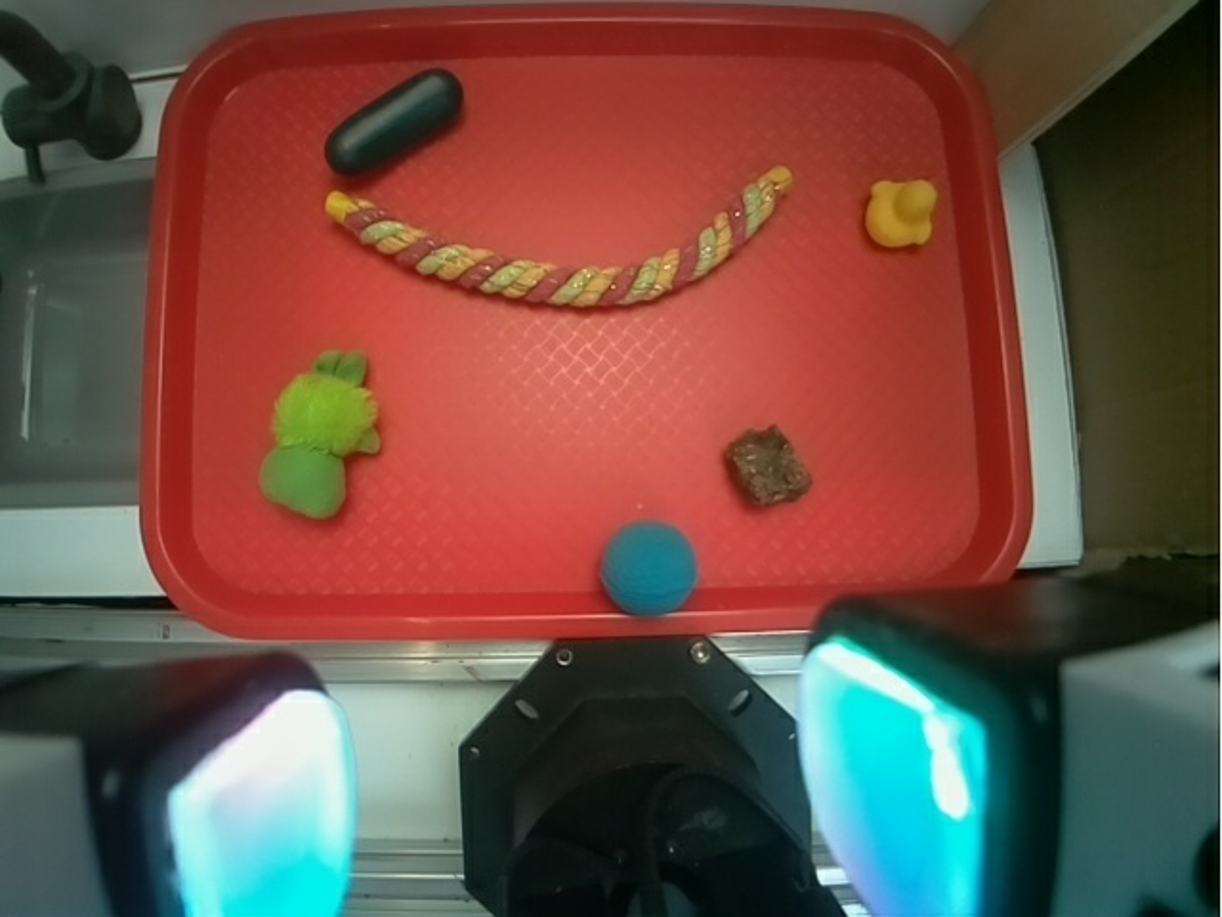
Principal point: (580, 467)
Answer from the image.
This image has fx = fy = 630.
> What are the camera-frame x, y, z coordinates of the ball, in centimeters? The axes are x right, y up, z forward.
(2.9, -4.4, 26.9)
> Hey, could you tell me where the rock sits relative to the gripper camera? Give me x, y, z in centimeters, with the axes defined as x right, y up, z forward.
(8.6, -0.1, 28.5)
